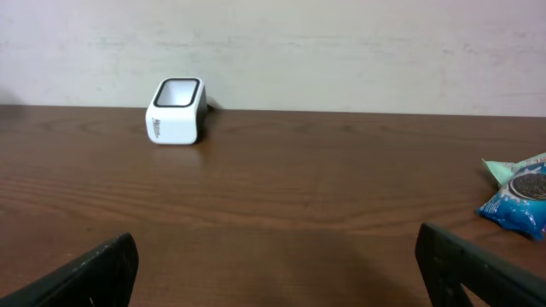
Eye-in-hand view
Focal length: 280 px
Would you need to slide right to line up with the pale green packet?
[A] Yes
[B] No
A

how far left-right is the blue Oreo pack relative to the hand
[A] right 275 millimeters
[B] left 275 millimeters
A

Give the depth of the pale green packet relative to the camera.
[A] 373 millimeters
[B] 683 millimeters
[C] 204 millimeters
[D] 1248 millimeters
A

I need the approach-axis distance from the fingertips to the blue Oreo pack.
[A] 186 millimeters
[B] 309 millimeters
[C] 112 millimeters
A

